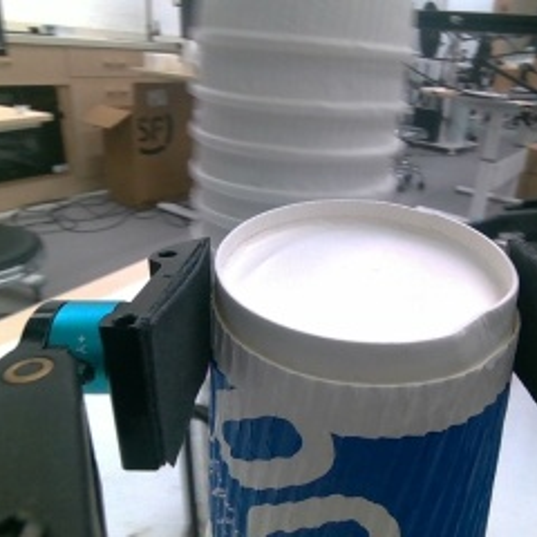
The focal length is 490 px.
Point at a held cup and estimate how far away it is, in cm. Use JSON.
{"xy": [361, 370], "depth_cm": 7.0}
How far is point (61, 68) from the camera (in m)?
2.524
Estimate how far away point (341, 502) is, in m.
0.074
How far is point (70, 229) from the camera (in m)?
2.347
